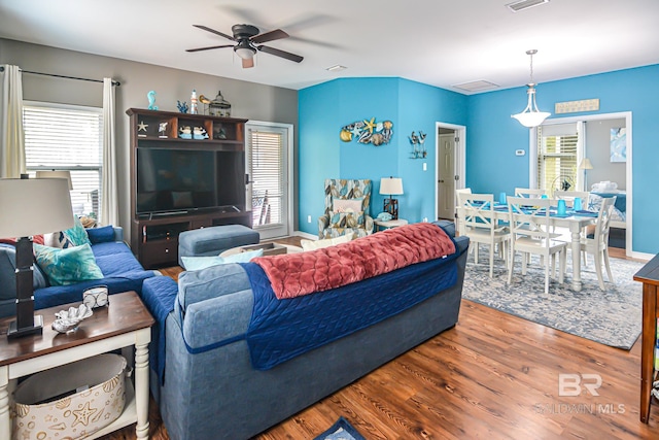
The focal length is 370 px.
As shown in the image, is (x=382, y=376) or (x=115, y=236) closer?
(x=382, y=376)

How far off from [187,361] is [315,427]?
2.53 feet

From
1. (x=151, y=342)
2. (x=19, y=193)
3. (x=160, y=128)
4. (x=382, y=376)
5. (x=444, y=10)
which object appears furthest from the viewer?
(x=160, y=128)

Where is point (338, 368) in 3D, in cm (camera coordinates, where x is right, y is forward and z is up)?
(5, 205, -82)

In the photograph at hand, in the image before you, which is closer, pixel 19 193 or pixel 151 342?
pixel 19 193

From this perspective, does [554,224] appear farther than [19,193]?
Yes

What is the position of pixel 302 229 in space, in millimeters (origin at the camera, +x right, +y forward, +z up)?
(-498, 6781, -169)

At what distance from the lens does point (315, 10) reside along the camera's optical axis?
11.0 ft

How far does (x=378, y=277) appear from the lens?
205cm

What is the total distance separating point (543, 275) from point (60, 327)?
14.8 ft

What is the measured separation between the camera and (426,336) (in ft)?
8.85

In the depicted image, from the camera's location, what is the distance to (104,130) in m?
4.66

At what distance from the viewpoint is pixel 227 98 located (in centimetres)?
581

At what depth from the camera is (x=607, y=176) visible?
7430mm

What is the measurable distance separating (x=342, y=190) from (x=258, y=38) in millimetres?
2747

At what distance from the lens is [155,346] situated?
1793mm

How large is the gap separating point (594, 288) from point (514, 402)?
2520 mm

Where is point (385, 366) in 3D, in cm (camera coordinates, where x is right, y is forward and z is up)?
(36, 241, -95)

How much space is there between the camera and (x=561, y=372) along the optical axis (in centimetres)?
234

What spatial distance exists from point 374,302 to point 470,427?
76 centimetres

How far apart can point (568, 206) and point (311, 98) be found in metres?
4.18

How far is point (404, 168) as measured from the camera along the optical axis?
5887 millimetres

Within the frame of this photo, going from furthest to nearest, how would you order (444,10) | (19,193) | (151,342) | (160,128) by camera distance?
(160,128)
(444,10)
(151,342)
(19,193)
